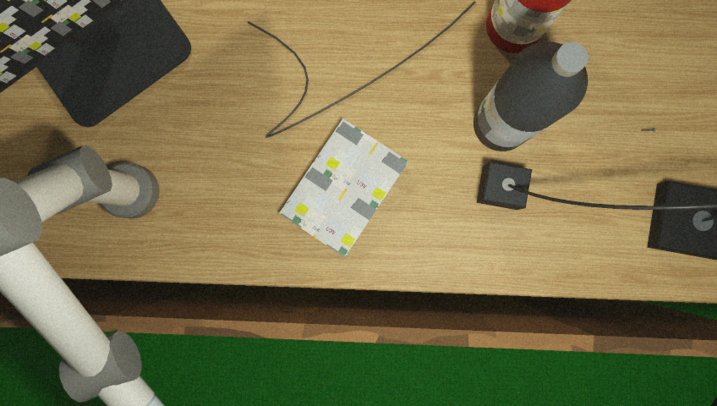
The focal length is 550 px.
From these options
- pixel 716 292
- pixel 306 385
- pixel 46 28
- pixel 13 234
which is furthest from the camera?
pixel 306 385

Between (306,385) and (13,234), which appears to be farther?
(306,385)

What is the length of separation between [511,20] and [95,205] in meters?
0.679

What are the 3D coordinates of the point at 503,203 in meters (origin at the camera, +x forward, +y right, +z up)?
(0.790, 0.207, -0.001)

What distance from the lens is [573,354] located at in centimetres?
144.0

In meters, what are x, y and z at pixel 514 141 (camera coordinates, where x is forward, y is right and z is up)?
(0.764, 0.215, 0.084)

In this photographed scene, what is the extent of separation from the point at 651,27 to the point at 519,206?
0.359 meters

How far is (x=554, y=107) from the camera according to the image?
23.71 inches

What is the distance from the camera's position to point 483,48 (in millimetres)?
861

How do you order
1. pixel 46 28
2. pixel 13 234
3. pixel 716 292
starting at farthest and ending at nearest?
1. pixel 716 292
2. pixel 46 28
3. pixel 13 234

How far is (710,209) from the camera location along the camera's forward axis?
79.4 centimetres

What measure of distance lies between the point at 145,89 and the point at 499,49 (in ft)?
1.829

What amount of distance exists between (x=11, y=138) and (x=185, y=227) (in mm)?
316

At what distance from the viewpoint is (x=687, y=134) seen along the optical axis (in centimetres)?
84.1

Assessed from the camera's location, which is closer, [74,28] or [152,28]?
[74,28]

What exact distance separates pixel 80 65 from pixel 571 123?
2.520 ft

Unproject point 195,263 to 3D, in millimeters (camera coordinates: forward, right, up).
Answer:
(856, -251, -93)

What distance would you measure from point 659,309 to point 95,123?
1.006m

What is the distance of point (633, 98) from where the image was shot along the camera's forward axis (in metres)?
0.847

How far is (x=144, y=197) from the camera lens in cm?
83.0

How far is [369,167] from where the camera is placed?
83.8cm

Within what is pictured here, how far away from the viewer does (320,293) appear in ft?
3.528
